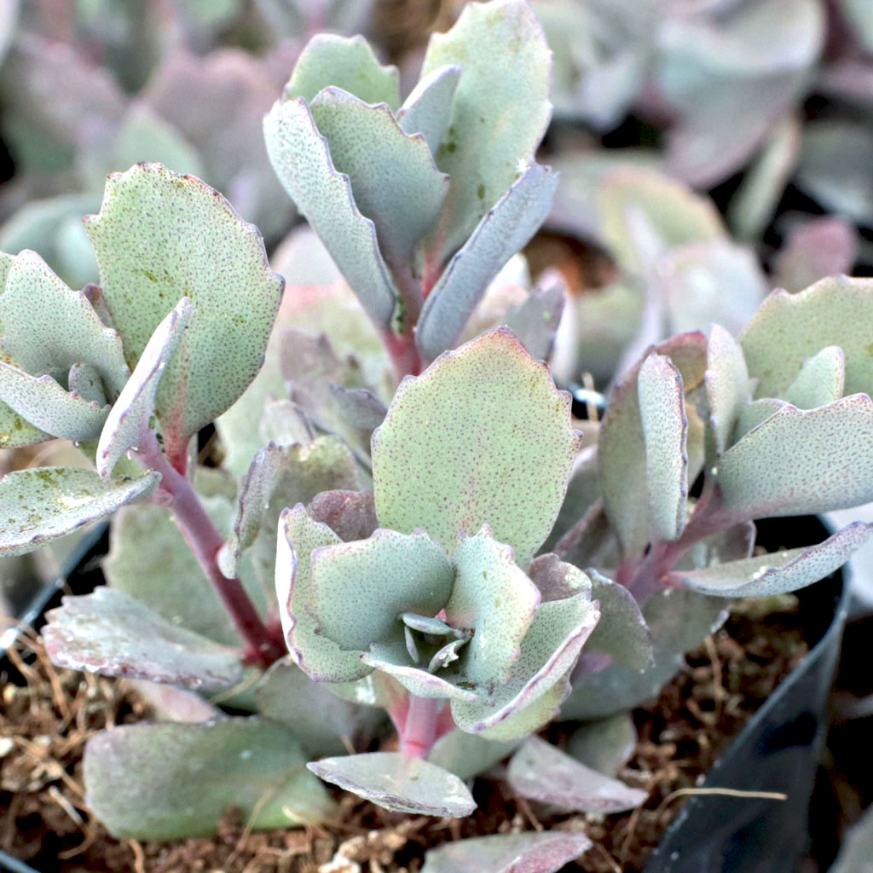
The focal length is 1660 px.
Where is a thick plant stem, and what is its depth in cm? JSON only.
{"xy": [209, 553], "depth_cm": 20.8}
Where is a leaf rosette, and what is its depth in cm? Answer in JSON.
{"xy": [451, 548], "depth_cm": 18.6}
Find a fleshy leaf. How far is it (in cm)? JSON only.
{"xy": [193, 274], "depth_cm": 18.6}
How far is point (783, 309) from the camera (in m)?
0.20
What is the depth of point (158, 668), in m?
0.20
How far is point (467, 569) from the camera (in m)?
0.18
